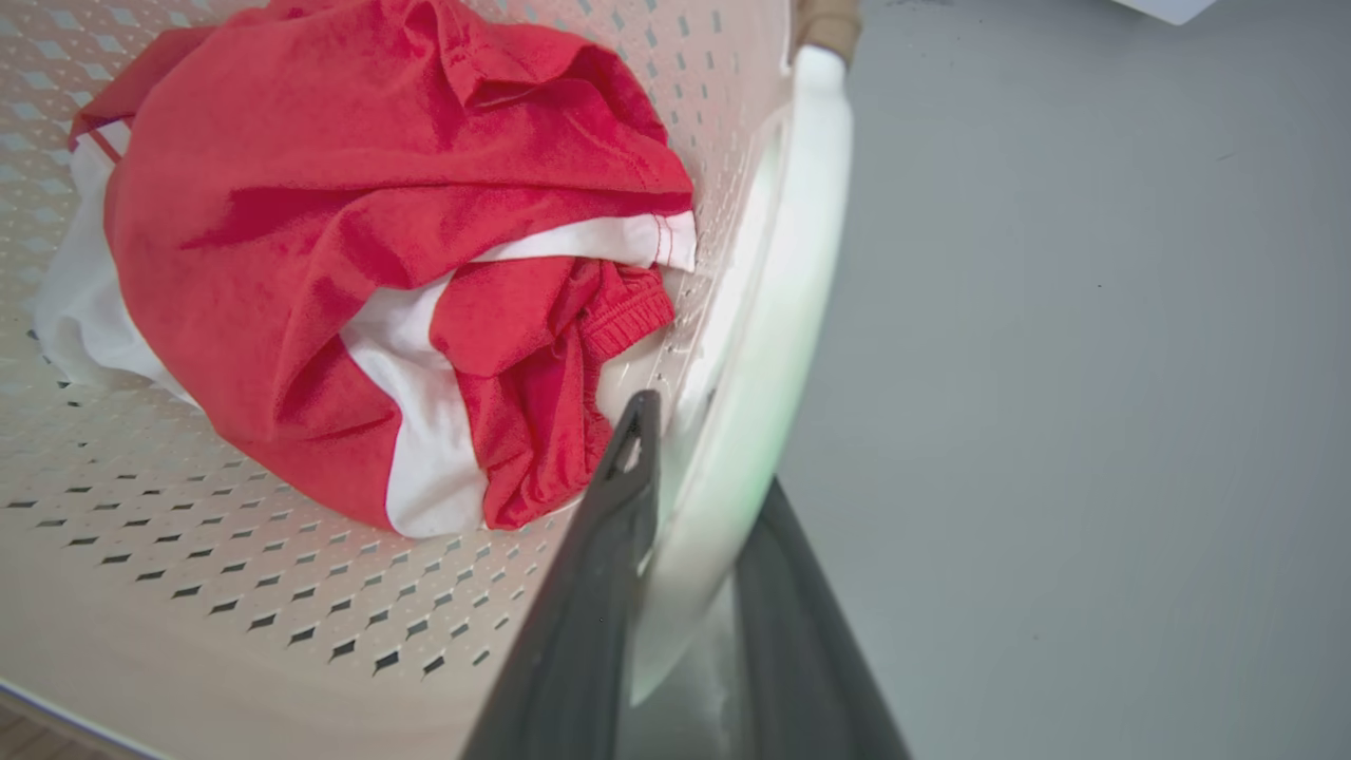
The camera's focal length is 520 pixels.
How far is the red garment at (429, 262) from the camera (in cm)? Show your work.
Physical size ≈ 18.0 cm
Endpoints: (130, 147), (633, 341)
Size in pixels = √((633 - 130)² + (341 - 147)²) = 539 px
Depth = focal length · physical size / size in pixels = 520 · 18.0 / 539 = 17.4 cm
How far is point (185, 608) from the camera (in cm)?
14.2
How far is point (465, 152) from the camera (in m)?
0.174
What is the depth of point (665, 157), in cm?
19.6
